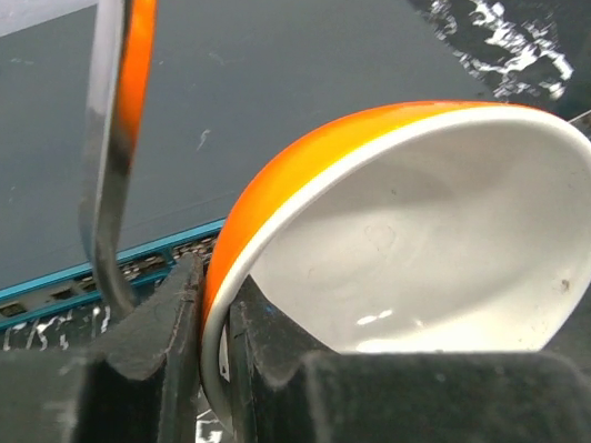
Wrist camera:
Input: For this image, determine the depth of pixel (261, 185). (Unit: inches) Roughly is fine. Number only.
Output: 5
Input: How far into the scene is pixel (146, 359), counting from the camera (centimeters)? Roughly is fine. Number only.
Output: 7
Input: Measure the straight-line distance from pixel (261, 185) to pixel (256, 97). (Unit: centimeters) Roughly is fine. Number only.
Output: 24
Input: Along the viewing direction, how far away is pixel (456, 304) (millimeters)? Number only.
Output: 175
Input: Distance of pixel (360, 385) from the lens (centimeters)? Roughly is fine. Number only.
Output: 3
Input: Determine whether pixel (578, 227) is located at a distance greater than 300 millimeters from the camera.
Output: no
